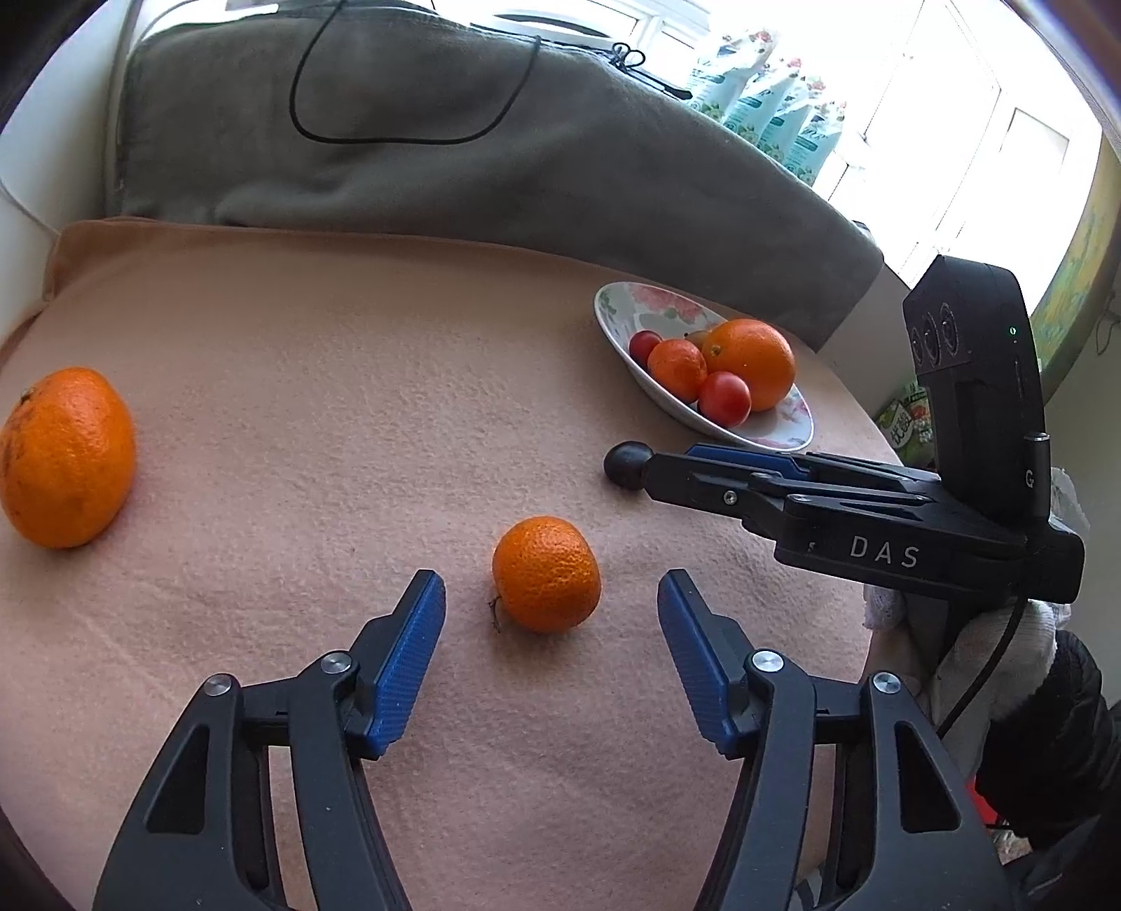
(1) With one ping from a sonar on the camera, would it pick up the echo off the small dark round fruit located at (626, 464) after the one off the small mandarin located at (547, 574)?
Solution: Yes.
(2) With depth measured from the camera, does `depth(the small mandarin located at (547, 574)) > depth(the small dark round fruit located at (626, 464))` hold?
Solution: No.
